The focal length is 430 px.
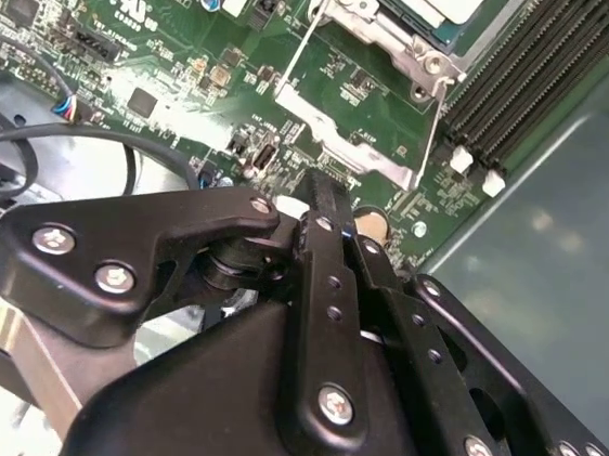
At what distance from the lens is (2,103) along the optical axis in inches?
7.85

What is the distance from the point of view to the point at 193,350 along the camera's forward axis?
0.068 metres

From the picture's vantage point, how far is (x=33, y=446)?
17.4 cm

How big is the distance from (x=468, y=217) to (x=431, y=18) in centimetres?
10.0

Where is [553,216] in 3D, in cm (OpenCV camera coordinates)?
(10.4, -0.5, 18.1)

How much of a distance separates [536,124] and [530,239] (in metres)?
0.056

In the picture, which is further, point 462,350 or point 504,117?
point 504,117

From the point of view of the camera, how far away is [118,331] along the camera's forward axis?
0.216 ft

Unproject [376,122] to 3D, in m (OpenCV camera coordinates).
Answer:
(0.033, -0.049, 0.199)

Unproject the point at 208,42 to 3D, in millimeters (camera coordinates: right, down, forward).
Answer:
(-41, -79, 180)

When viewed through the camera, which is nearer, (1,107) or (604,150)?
(604,150)

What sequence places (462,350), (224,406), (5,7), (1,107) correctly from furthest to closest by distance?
1. (1,107)
2. (5,7)
3. (462,350)
4. (224,406)

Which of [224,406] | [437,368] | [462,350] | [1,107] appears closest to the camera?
[224,406]

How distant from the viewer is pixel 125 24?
0.575 feet

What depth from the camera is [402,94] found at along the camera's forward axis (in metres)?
0.193

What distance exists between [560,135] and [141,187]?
20.8cm

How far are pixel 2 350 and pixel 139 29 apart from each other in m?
0.150

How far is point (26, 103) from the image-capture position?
0.200m

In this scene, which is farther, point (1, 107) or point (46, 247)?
point (1, 107)

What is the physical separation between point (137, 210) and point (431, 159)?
158 millimetres

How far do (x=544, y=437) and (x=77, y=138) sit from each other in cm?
22.2

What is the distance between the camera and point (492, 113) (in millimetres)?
195

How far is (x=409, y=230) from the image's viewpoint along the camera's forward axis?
227 mm
